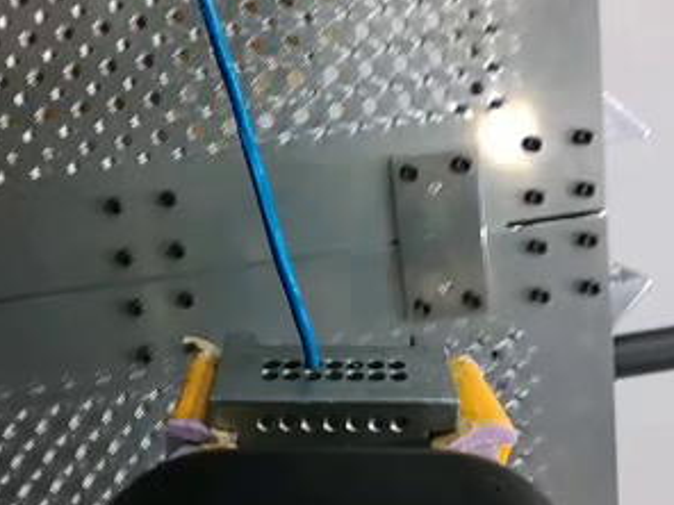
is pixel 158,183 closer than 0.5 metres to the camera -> yes
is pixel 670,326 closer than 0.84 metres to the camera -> yes
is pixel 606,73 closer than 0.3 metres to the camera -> no
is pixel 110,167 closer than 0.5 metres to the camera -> yes
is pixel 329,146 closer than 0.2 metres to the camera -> no
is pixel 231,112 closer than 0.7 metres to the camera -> yes
